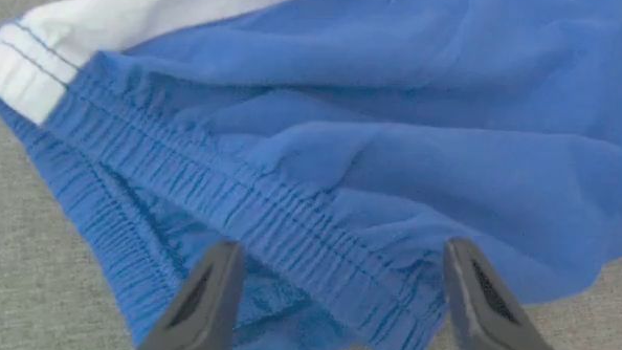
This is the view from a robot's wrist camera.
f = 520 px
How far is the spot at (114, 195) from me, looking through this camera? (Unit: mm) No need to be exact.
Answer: Looks like 137 mm.
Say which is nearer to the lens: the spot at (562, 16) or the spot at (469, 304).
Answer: The spot at (469, 304).
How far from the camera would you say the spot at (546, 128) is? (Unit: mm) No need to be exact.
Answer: Its depth is about 171 mm.
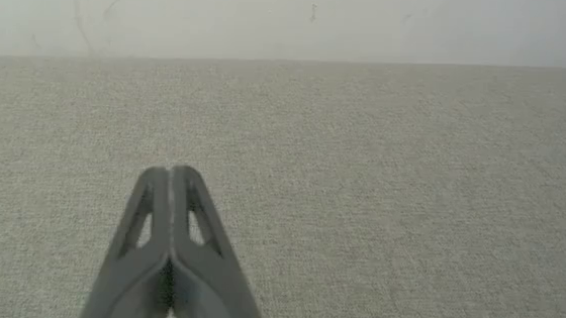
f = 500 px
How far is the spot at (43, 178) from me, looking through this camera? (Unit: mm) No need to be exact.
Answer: Looks like 259 mm.
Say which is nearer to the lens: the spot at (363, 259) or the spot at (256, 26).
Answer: The spot at (363, 259).
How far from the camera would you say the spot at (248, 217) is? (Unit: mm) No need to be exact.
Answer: Its depth is about 252 mm.
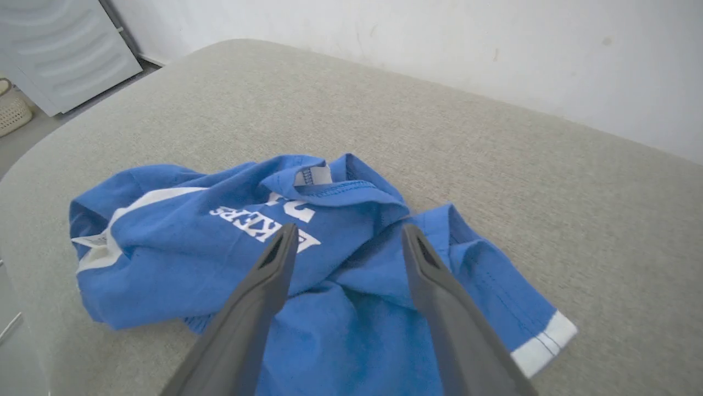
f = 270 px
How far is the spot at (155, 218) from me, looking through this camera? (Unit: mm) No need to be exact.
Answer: Looks like 158 mm.
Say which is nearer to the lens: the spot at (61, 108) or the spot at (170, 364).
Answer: The spot at (170, 364).
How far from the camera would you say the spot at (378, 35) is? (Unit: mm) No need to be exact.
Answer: Its depth is about 495 mm.
